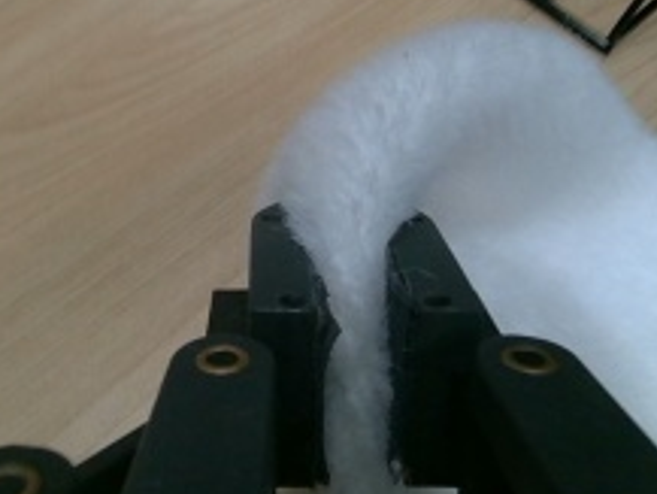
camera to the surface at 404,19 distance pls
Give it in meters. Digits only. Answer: 0.261
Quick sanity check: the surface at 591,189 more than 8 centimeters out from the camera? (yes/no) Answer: Yes.
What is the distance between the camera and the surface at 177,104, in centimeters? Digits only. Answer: 24.2
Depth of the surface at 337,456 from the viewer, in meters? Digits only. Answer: 0.090
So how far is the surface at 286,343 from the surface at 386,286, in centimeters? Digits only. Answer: 2.0
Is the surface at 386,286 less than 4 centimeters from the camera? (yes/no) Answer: No.
